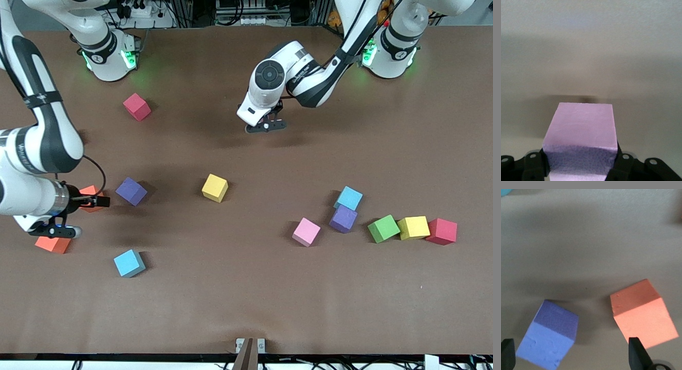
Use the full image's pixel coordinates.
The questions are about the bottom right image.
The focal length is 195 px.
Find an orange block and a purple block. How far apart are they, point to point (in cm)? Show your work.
Orange block: at (644, 314), depth ~ 22.5 cm
Purple block: at (548, 337), depth ~ 24.7 cm
Offset in the image plane ~ 12.1 cm
Depth offset = 24.7 - 22.5 = 2.2 cm
Distance = sqrt(offset in the image plane**2 + depth offset**2) = sqrt(12.1**2 + 2.2**2) = 12.3 cm
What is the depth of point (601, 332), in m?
0.309
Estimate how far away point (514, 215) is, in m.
0.255
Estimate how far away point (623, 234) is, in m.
0.255
